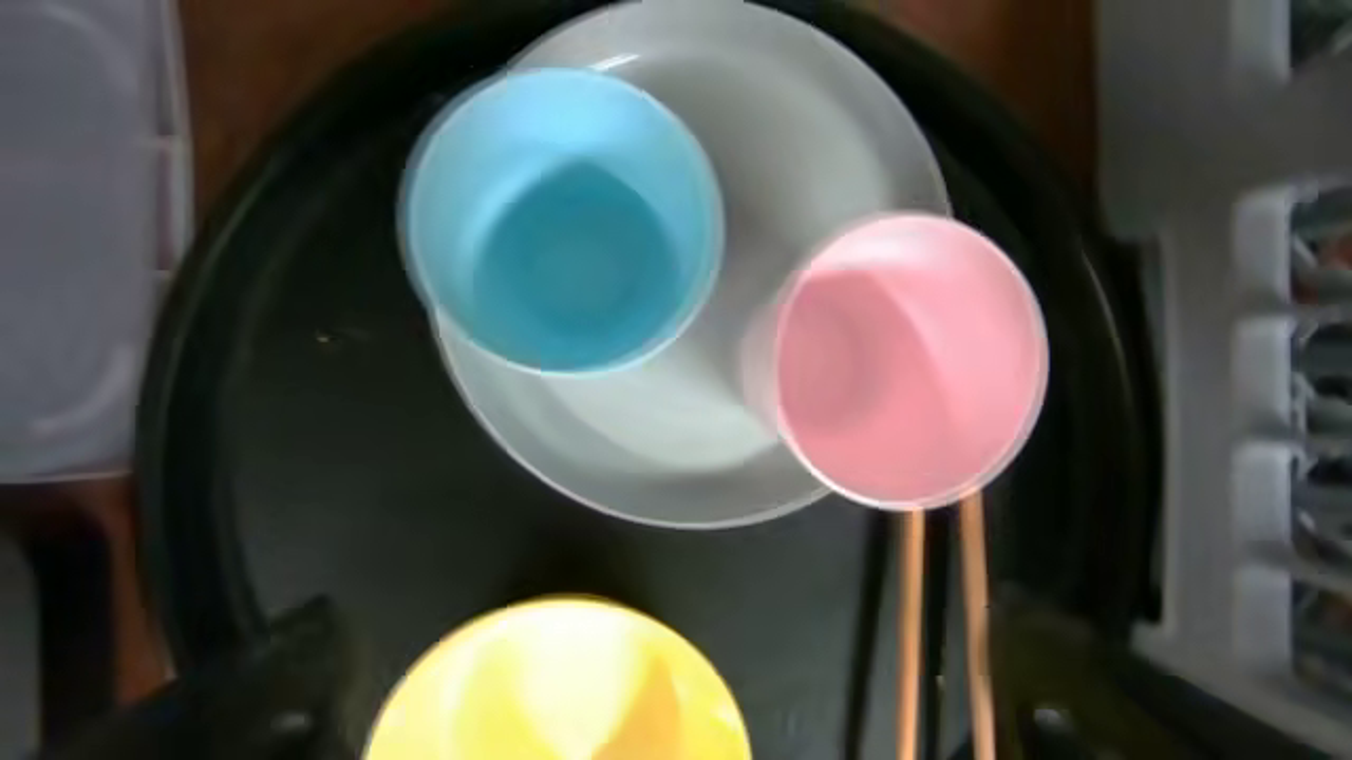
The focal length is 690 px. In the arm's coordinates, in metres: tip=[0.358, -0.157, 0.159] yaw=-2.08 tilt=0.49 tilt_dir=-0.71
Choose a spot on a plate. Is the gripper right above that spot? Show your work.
Plate: at (632, 457)
Spot straight below the gripper: (629, 485)
Error right in the picture ≈ 0.002 m
Error up in the picture ≈ 0.009 m
Picture right, in the arm's axes = (cos(yaw), sin(yaw)) = (cos(-2.08), sin(-2.08)) = (-0.487, -0.873)
Picture up, in the arm's axes = (-sin(yaw), cos(yaw)) = (0.873, -0.487)
Move = error right * picture right + error up * picture up = 0.002 * (-0.487, -0.873) + 0.009 * (0.873, -0.487) = (0.007, -0.006) m
Target = tip + move = (0.358, -0.157) + (0.007, -0.006) = (0.365, -0.163) m
Distance to move = sqrt(0.007^2 + (-0.006)^2) = 0.009 m
Lined up (within 0.02 m)? 0.009 < 0.02, so yes
